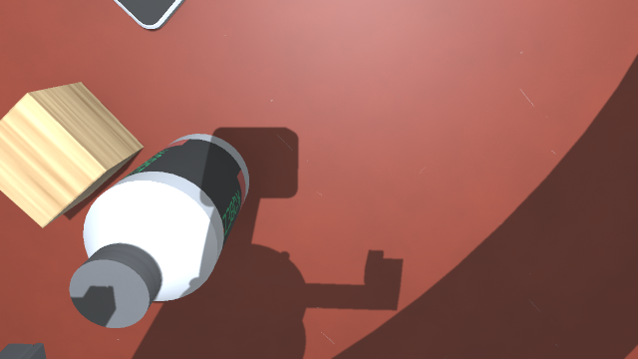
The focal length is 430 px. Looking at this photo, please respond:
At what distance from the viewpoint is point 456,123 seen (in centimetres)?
28.3

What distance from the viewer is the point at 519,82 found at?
0.274 m

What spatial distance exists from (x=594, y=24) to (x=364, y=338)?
26.4cm

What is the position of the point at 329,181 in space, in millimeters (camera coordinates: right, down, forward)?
(7, 2, 296)

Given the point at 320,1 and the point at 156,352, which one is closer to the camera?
the point at 320,1

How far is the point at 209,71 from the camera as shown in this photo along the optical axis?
0.273 meters

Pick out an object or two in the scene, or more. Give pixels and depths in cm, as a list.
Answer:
- cube (60, 150): 23.3 cm
- bottle (159, 229): 18.3 cm

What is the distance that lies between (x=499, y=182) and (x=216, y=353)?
248 millimetres

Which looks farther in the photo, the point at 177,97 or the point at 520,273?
the point at 520,273

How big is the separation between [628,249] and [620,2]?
0.556ft

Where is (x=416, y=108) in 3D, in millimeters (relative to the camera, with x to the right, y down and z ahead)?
(62, -46, 280)

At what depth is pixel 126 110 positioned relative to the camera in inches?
11.05

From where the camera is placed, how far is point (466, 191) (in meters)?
0.298

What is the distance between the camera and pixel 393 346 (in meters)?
0.339

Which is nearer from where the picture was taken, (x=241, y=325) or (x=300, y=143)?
(x=300, y=143)

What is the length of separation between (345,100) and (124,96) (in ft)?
0.464

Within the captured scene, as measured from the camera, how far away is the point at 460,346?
0.338 m

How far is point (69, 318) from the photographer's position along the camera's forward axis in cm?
33.1
